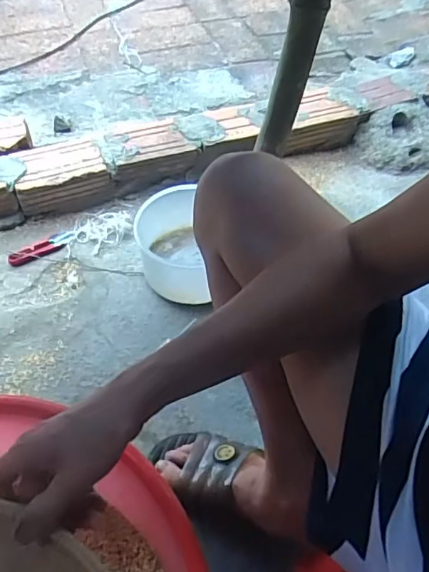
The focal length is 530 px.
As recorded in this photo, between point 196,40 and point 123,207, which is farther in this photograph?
point 196,40

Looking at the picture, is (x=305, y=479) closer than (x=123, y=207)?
Yes

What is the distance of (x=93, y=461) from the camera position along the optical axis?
0.36 m

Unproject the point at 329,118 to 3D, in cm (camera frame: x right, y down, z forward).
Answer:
(23.0, -33.6, 105.6)

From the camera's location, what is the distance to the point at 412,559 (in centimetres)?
38.6

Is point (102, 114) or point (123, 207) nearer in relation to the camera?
point (123, 207)

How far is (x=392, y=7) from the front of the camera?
1.50 m

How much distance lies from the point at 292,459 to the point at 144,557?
0.620 ft

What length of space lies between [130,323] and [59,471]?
477mm

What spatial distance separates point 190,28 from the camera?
136.8cm

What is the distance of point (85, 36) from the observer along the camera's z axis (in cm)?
130.9

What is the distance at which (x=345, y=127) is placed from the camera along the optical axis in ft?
3.52

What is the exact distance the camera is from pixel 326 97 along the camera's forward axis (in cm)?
108.2

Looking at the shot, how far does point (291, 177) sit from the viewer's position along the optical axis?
1.613 ft

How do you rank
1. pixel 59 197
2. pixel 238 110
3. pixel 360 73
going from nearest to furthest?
pixel 59 197
pixel 238 110
pixel 360 73

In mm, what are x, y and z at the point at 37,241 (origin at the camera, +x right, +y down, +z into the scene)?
(-314, -80, 923)

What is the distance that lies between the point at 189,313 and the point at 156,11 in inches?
39.54

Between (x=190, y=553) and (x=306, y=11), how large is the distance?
0.69m

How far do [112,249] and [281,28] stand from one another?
2.770ft

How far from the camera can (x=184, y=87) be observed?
3.959 ft

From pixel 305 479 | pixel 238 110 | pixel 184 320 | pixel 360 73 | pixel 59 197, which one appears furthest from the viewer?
pixel 360 73

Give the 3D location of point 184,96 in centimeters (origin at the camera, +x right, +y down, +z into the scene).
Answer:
(-6.7, -43.3, 118.2)

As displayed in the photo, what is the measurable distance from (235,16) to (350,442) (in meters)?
1.27
